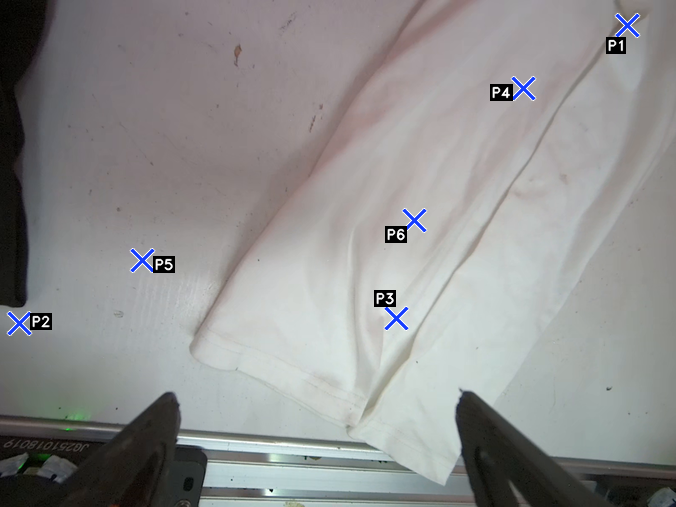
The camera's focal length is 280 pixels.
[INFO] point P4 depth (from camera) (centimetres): 21.7
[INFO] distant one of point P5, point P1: point P1
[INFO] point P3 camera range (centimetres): 22.5
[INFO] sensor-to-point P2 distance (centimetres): 15.5
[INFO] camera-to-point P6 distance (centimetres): 21.4
